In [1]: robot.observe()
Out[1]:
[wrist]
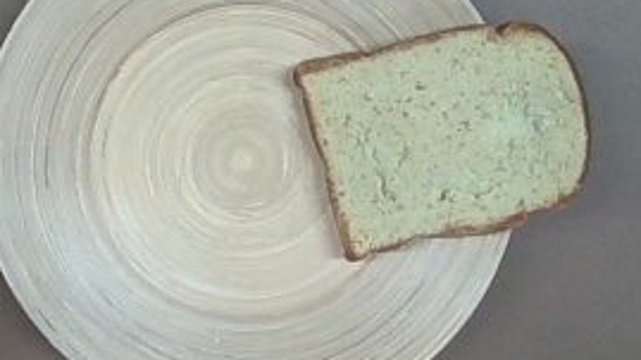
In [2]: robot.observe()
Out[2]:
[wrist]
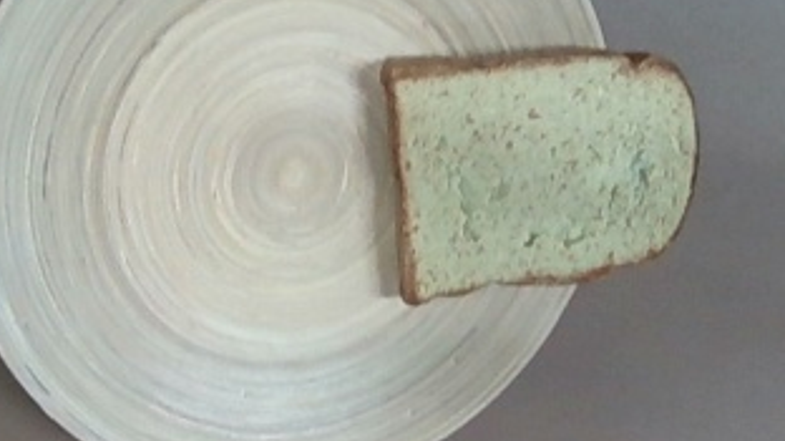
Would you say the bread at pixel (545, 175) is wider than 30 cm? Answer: Nope.
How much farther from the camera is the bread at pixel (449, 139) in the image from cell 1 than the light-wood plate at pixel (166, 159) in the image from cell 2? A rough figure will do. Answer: 7 cm.
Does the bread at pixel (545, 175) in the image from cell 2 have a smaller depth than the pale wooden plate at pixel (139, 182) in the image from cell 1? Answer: Yep.
